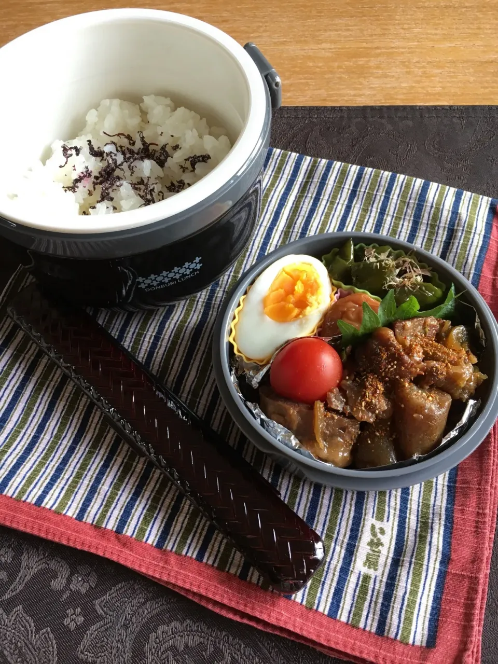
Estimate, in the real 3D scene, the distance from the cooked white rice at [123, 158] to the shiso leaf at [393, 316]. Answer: 14.0 cm
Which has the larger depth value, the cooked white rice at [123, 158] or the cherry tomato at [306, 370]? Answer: Probably the cooked white rice.
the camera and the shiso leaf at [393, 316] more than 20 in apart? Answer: nope
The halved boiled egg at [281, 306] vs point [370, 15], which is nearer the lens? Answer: The halved boiled egg at [281, 306].
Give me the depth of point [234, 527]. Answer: I'd say 29.4 cm.
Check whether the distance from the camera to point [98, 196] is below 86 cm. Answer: yep
